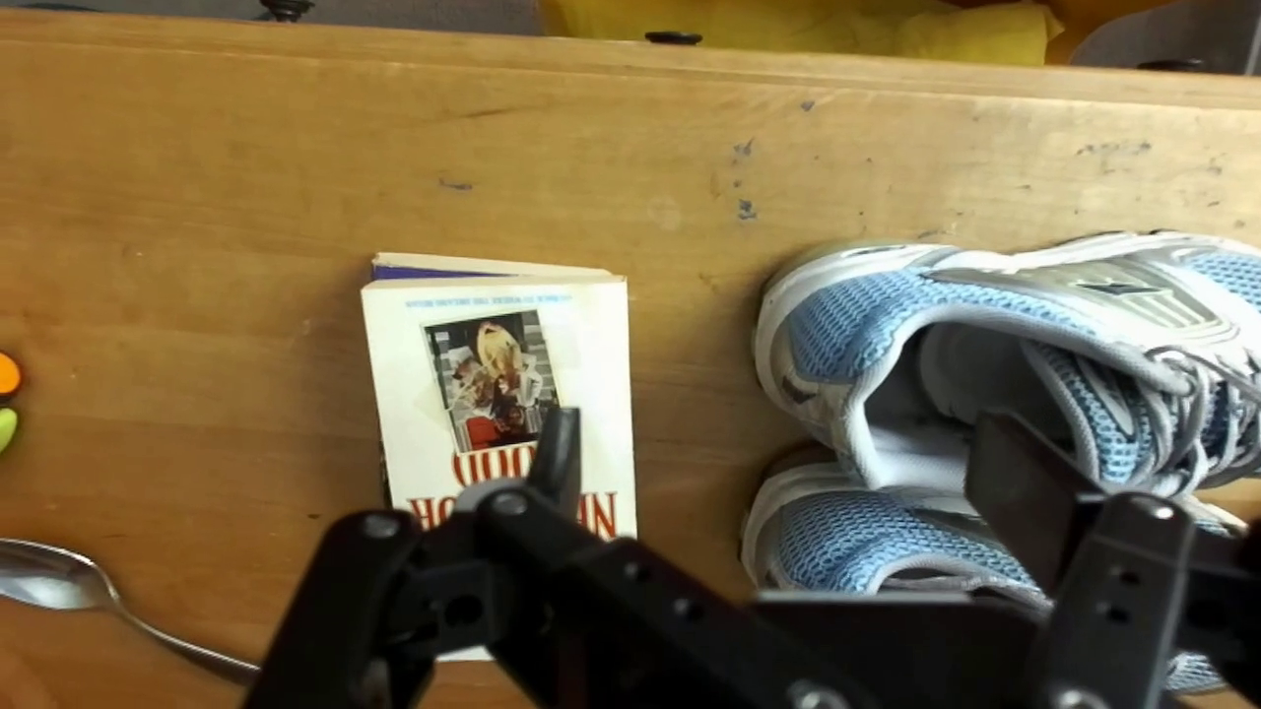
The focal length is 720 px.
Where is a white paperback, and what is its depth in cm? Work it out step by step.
Pixel: (497, 333)
Edge pixels: (378, 401), (629, 390)
Size in pixels = √((629 - 378)² + (401 - 390)²) = 251 px
Real size ≈ 10.4 cm
Depth = focal length × real size / size in pixels = 720 × 10.4 / 251 = 29.8 cm
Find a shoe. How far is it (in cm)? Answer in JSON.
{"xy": [1092, 333], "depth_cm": 23.4}
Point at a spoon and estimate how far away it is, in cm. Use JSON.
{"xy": [54, 579], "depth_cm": 37.3}
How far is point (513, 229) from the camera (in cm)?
32.7
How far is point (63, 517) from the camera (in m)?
0.377
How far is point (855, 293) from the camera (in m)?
0.273
